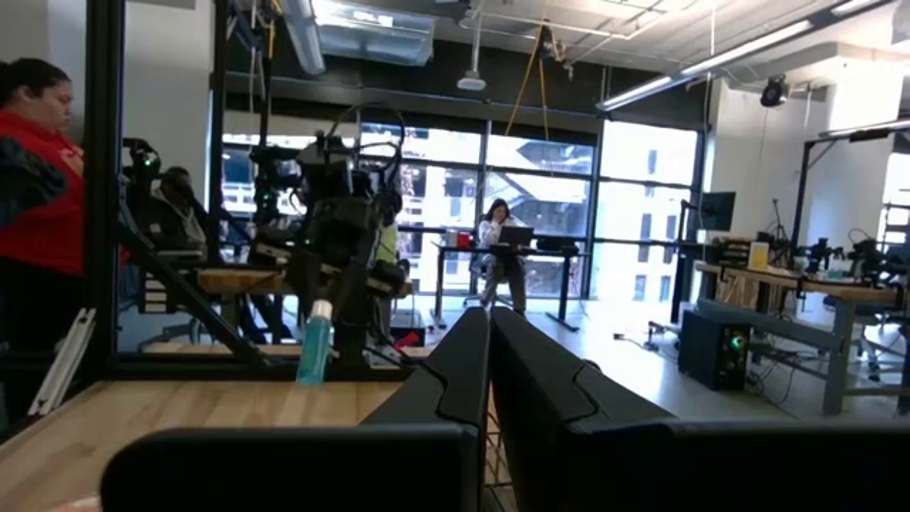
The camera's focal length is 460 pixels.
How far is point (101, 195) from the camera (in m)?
0.641
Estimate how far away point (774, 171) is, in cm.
505.6
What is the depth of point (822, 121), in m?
5.128
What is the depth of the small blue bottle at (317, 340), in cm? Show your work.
Physical size: about 9.1 cm
Opposite edges: (310, 383), (324, 301)
Apparent size = sqrt((324 - 310)^2 + (383 - 301)^2) = 83 px
Distance = focal length * physical size / apparent size = 460 * 9.1 / 83 = 50.4 cm
